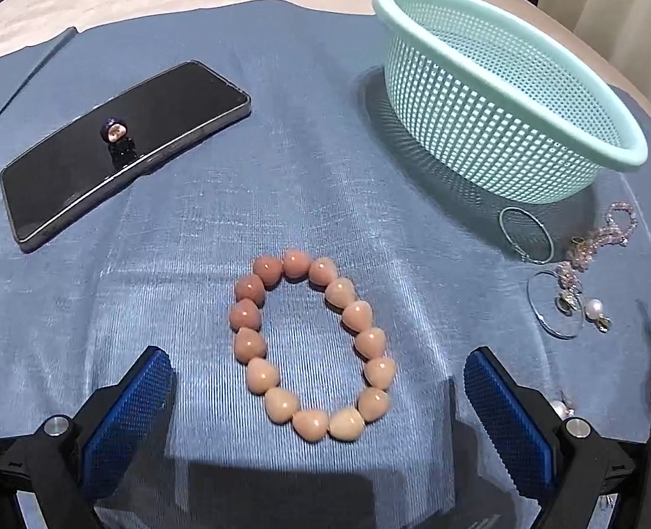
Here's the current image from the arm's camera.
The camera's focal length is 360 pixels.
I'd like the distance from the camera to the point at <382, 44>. It's roughly 28.4cm from the lens.
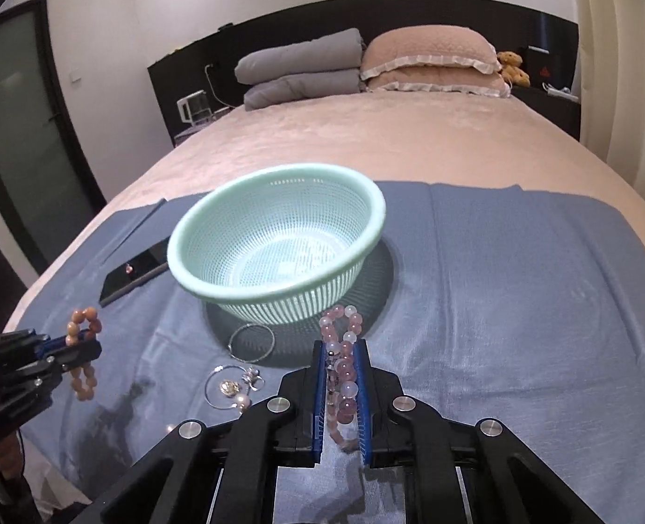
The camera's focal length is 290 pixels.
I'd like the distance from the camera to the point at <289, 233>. It's roughly 35.6cm from the lens.
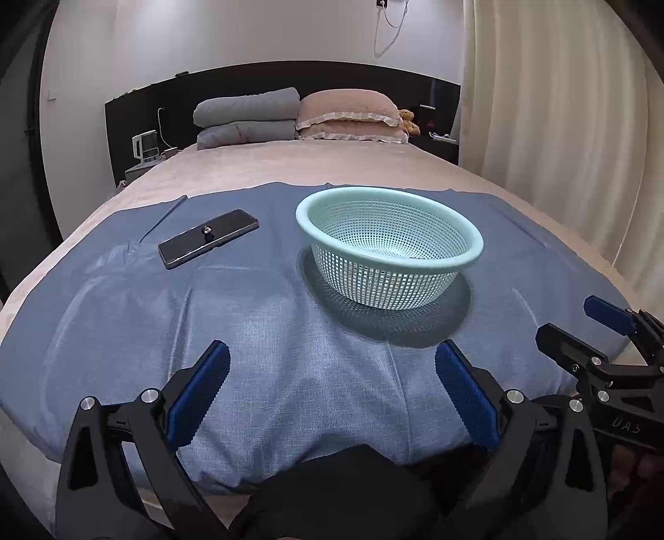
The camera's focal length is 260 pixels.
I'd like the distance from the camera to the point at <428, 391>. It's roughly 18.7cm from the lens.
